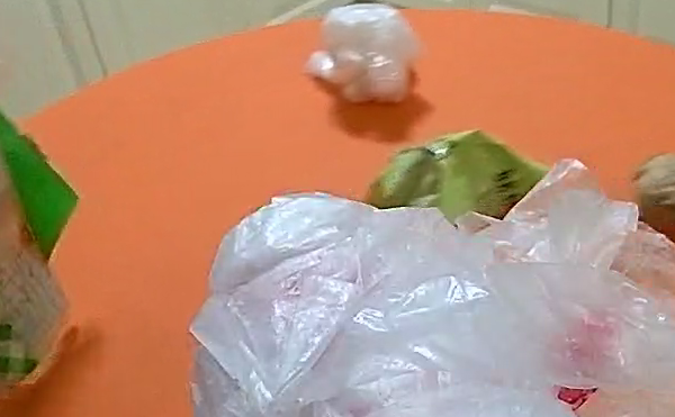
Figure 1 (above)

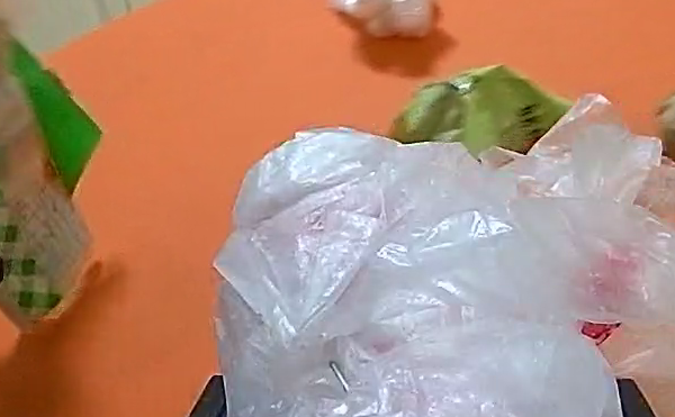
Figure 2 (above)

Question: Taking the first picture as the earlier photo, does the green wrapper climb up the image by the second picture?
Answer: yes

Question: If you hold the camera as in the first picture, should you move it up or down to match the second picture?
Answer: down

